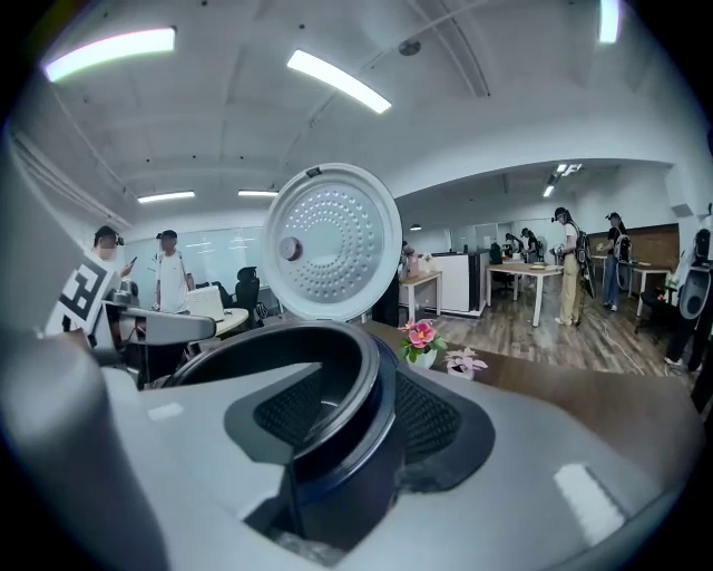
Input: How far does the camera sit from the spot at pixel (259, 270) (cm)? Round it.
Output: 452 centimeters
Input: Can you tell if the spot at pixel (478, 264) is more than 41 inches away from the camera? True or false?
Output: True
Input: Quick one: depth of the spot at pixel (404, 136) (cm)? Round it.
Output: 241 centimeters
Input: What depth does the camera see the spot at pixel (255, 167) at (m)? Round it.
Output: 3.33 meters
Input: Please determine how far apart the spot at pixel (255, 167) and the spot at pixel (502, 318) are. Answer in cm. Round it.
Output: 595 centimeters
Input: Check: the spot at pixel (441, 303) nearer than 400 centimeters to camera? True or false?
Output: True
